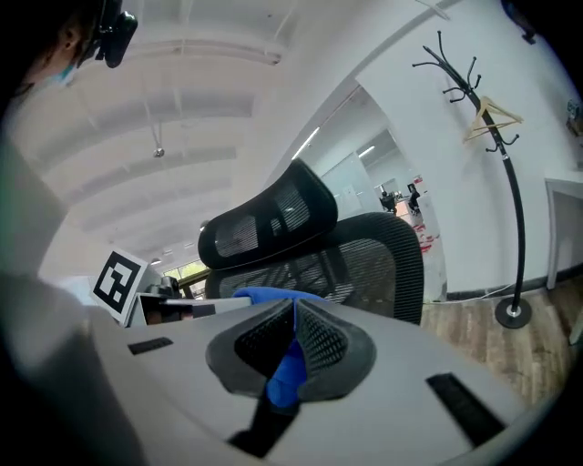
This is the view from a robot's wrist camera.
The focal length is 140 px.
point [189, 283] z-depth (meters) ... 0.901
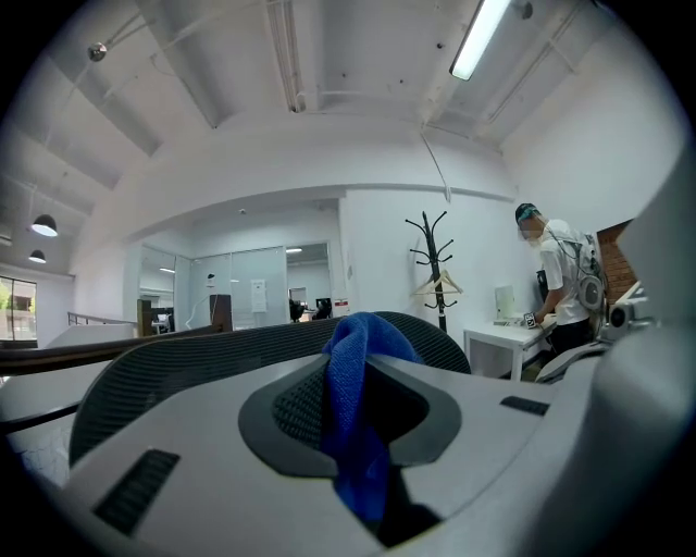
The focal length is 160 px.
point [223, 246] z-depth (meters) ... 3.109
